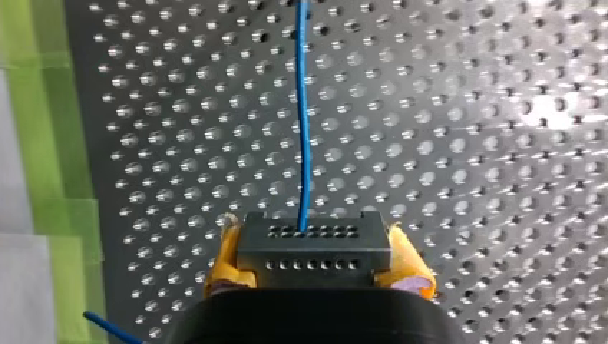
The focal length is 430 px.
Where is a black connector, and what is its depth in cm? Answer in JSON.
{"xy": [313, 248], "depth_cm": 11.4}
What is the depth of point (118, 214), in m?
0.31
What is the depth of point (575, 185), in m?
0.27
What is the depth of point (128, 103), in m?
0.30
